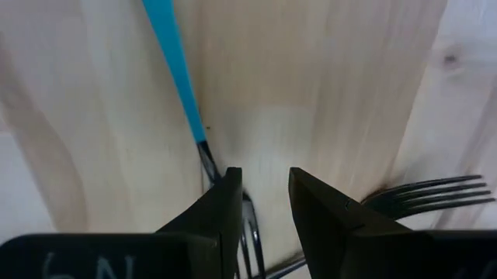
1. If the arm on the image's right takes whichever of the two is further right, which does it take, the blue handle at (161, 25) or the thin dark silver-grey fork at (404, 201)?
the thin dark silver-grey fork
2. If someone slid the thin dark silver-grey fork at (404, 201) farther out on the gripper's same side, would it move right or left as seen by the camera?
right
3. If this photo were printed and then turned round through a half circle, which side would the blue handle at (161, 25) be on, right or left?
right
